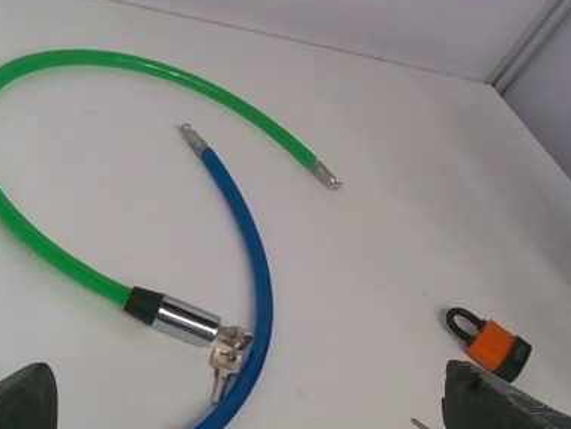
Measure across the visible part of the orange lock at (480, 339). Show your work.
True span ≈ 7.2 cm
Endpoints: (444, 317), (523, 365)
Apparent span = sqrt((523 - 444)^2 + (365 - 317)^2) = 92 px
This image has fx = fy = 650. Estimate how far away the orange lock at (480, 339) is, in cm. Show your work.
Distance = focal length * true span / apparent span = 650 * 7.2 / 92 = 50.9 cm
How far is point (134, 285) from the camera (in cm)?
42.2
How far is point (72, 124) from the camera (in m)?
0.494
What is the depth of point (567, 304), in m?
0.652
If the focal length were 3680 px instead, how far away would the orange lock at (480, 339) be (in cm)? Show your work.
Distance = focal length * true span / apparent span = 3680 * 7.2 / 92 = 288.0 cm
